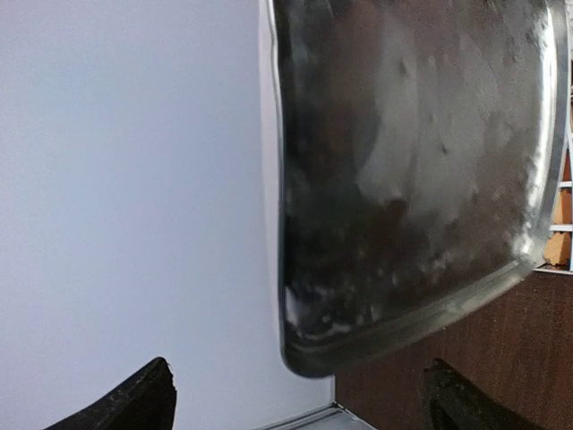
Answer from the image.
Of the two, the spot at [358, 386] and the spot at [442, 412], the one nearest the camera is the spot at [442, 412].
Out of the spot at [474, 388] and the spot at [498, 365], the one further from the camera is the spot at [498, 365].
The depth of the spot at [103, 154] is 47.2 cm.
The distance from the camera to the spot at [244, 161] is 60.3 cm.
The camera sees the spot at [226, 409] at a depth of 57.1 cm.
